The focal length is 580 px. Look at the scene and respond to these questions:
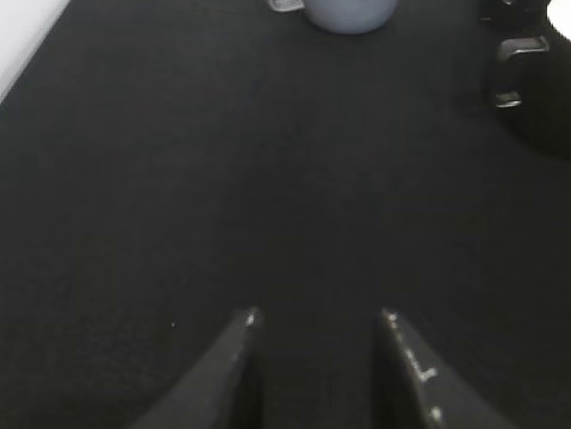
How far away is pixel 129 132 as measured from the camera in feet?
1.38

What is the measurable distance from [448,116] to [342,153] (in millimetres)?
93

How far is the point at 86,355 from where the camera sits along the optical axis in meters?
0.31

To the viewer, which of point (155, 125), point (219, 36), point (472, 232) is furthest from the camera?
point (219, 36)

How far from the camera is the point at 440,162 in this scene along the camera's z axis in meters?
0.41

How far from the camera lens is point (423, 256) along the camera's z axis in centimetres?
35.2

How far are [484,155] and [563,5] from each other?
0.11 meters

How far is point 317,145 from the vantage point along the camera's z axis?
0.41 metres

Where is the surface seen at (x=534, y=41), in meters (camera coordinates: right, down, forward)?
(0.168, -0.117, 0.389)

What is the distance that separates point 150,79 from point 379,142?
0.610ft

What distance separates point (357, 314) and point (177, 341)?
98 millimetres

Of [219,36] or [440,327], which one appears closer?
[440,327]

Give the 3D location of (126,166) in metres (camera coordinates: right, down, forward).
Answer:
(-0.107, -0.033, 0.399)

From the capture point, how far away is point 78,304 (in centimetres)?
33.0

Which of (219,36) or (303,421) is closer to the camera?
(303,421)

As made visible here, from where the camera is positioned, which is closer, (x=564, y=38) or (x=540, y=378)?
(x=540, y=378)

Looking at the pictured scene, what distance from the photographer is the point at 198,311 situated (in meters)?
0.33

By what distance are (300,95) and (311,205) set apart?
113 mm

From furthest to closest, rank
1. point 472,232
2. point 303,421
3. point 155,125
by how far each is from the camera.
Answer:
point 155,125
point 472,232
point 303,421

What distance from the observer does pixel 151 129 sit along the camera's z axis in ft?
1.39

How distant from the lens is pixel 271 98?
17.63 inches

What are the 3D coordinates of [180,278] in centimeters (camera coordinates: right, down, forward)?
(-6.0, 3.7, 34.1)

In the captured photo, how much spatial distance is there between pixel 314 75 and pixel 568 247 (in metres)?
0.23
